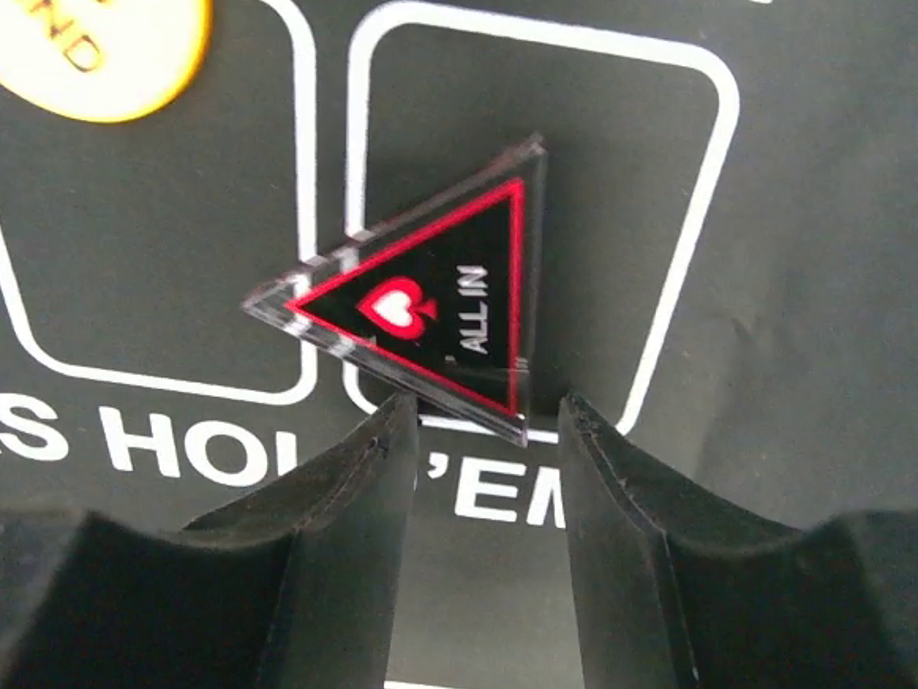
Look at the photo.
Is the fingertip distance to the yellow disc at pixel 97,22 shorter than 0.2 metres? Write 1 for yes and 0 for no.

1

